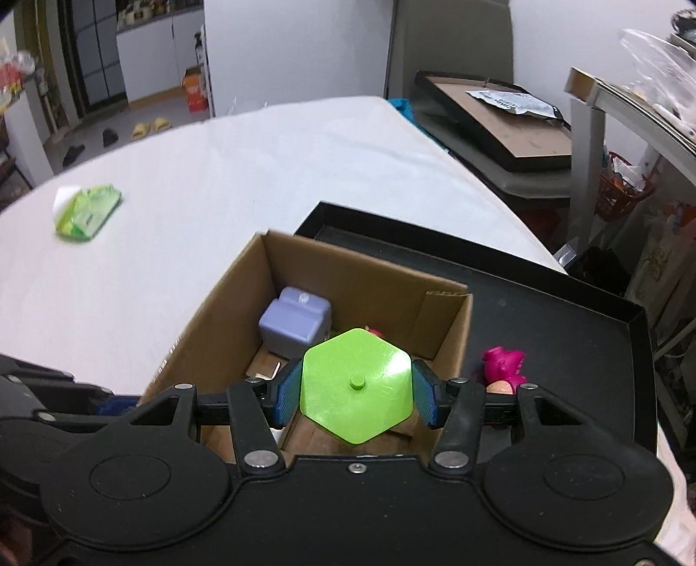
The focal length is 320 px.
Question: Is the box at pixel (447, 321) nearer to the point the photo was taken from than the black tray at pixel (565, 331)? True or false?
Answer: True.

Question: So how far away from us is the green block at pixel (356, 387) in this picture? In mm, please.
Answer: 122 mm.

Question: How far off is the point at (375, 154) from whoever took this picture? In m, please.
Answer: 0.468 m.

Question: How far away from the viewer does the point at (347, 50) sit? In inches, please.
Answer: 48.9 in.

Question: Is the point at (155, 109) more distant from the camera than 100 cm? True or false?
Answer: True.

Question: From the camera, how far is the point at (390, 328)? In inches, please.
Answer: 9.2 in.

